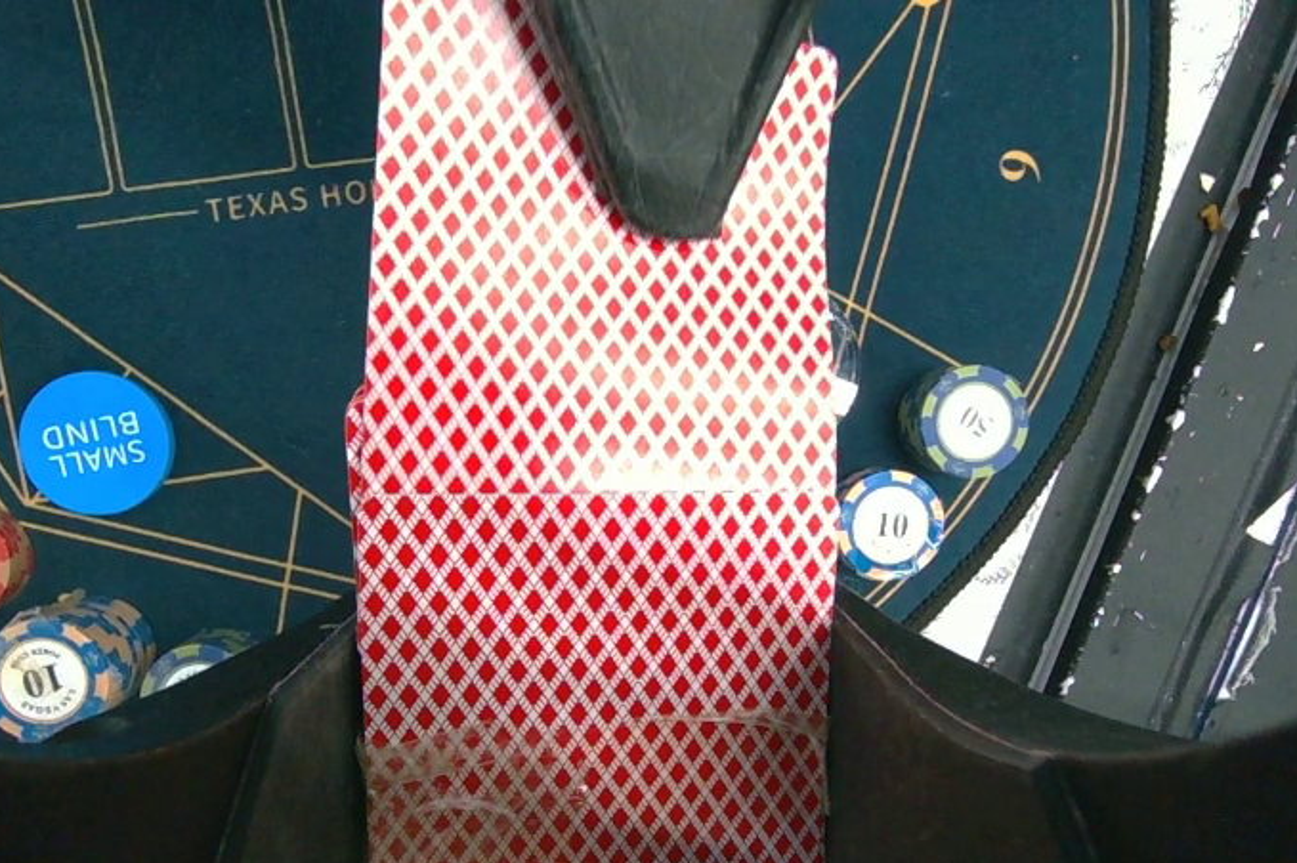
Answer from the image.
the blue small-blind disc grip opening ... 5.2 cm.
the blue small-blind disc depth estimate ... 28.1 cm.
